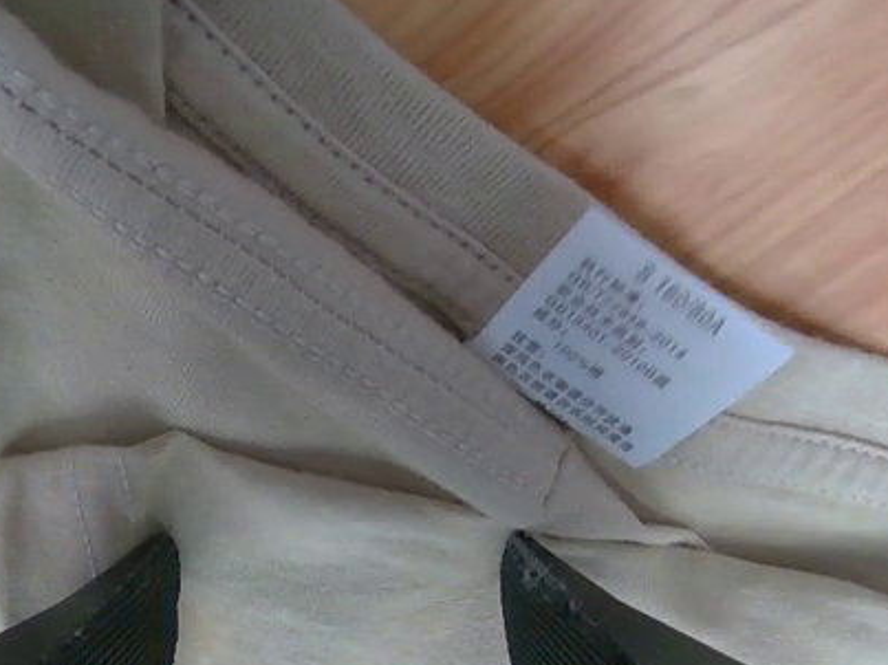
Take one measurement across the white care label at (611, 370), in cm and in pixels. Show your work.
Actual size ≈ 2.7 cm
Edge pixels: (566, 424), (693, 275)
Apparent size = √((693 − 566)² + (424 − 275)²) = 196 px
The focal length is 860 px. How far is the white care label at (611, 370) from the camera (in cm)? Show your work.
Distance = focal length × actual size ÷ apparent size = 860 × 2.7 ÷ 196 = 11.8 cm
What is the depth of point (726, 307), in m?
0.114
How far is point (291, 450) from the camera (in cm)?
13.4
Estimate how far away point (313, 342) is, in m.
0.115
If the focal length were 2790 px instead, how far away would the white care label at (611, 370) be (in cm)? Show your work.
Distance = focal length × actual size ÷ apparent size = 2790 × 2.7 ÷ 196 = 38.4 cm
